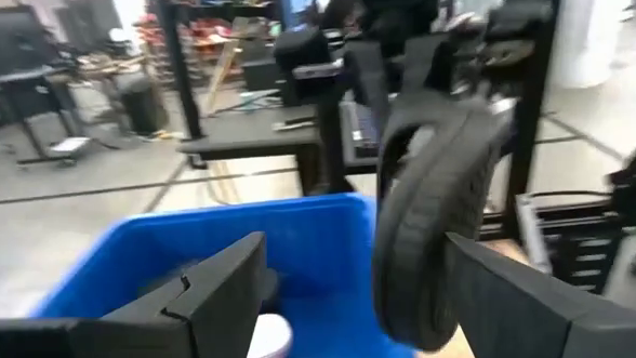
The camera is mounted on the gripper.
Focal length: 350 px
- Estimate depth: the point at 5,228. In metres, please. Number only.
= 2.70
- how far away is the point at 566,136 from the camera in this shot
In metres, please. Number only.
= 2.67
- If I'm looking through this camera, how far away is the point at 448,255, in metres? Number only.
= 0.10
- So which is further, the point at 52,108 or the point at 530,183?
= point at 52,108
